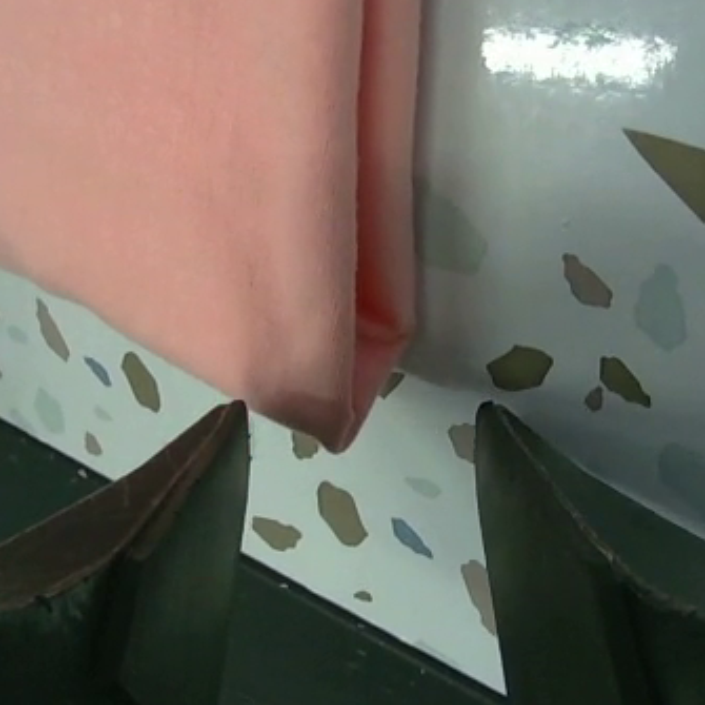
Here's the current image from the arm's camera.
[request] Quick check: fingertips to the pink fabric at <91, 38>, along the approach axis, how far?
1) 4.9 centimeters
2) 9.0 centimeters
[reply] 1)
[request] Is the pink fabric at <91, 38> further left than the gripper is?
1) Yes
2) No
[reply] 1)
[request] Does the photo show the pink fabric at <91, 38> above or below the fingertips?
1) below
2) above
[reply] 2)
